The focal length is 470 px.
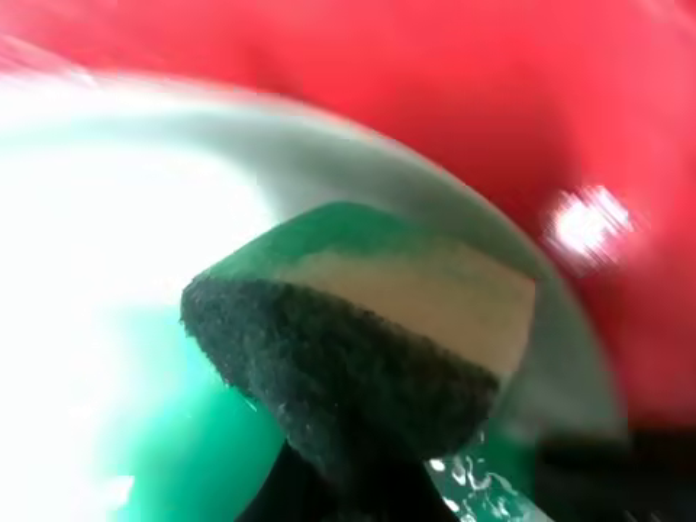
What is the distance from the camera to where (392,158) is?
93 mm

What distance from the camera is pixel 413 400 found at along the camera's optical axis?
70mm

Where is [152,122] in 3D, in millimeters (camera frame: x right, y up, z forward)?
(-32, 23, 77)

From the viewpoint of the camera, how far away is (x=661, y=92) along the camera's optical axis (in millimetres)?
113

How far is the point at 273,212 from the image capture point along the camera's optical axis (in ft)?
0.282

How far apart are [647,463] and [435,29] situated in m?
0.092

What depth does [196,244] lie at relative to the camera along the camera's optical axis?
83 millimetres

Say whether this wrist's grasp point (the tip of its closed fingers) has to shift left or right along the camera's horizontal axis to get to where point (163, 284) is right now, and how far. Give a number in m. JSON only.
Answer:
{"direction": "left", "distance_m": 0.032}

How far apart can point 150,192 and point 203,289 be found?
18 millimetres

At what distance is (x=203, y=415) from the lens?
0.093 m

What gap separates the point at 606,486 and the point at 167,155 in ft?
0.359

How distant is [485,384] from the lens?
2.83 inches

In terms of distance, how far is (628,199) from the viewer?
11.6cm

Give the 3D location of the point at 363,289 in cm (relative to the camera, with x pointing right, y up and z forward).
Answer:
(0.2, -0.4, 7.4)

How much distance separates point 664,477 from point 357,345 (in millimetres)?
64

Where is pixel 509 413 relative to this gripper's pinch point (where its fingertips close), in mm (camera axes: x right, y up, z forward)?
(39, -3, 17)

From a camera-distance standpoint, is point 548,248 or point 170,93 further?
point 548,248

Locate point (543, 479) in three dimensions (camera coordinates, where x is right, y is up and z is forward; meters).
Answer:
(0.045, -0.050, 0.107)

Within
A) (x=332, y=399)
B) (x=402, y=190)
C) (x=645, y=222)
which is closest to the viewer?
(x=332, y=399)

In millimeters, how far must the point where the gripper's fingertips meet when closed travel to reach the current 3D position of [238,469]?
23

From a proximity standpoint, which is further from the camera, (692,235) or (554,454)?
(692,235)

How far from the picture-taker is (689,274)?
0.420 ft

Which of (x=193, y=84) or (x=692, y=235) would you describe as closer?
(x=193, y=84)

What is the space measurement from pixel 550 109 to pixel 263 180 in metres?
0.066

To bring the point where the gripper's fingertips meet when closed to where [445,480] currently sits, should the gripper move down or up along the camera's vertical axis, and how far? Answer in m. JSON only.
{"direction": "down", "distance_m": 0.018}

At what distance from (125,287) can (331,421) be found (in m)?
0.042

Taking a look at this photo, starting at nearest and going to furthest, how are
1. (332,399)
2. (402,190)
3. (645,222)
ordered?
(332,399)
(402,190)
(645,222)
